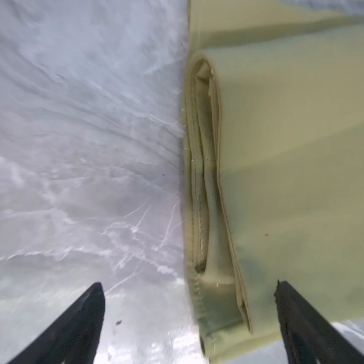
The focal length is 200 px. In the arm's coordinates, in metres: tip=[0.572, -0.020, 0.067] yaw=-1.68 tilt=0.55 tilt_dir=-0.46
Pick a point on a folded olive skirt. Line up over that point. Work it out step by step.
Folded olive skirt: at (316, 173)
Going straight down, the gripper lands at: (177, 258)
Error right in the image ≈ 0.092 m
Error up in the image ≈ 0.057 m
Image right, in the arm's axes = (cos(yaw), sin(yaw)) = (cos(-1.68), sin(-1.68)) = (-0.109, -0.994)
Image up, in the arm's axes = (-sin(yaw), cos(yaw)) = (0.994, -0.109)
Move = error right × image right + error up × image up = 0.092 × (-0.109, -0.994) + 0.057 × (0.994, -0.109) = (0.047, -0.098) m
New position = tip + move = (0.572, -0.020) + (0.047, -0.098) = (0.619, -0.118) m
Distance to move = √(0.047² + (-0.098)²) = 0.109 m
Lined up already (within 0.02 m)? 0.109 ≥ 0.02, so no
